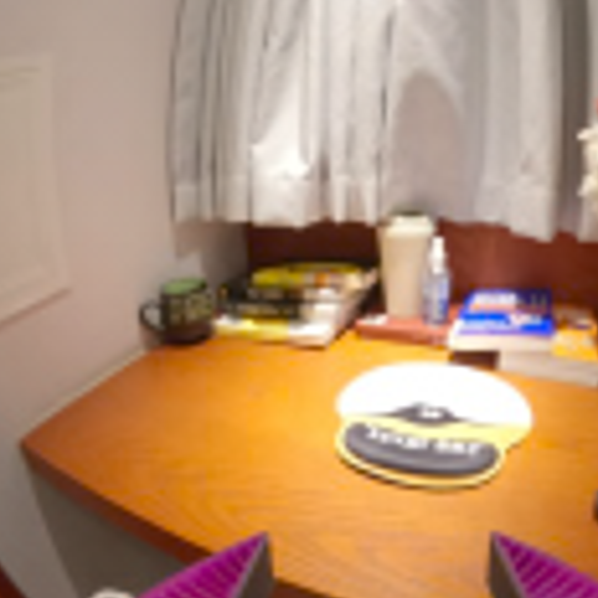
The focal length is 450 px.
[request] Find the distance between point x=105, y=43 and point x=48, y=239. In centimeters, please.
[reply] 32.1 cm.
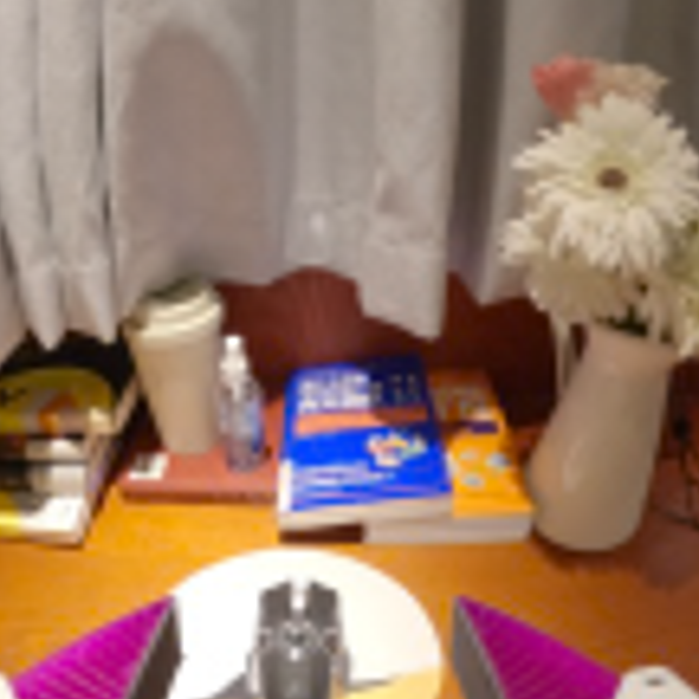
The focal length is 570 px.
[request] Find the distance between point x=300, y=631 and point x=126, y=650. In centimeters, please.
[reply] 27.6 cm.
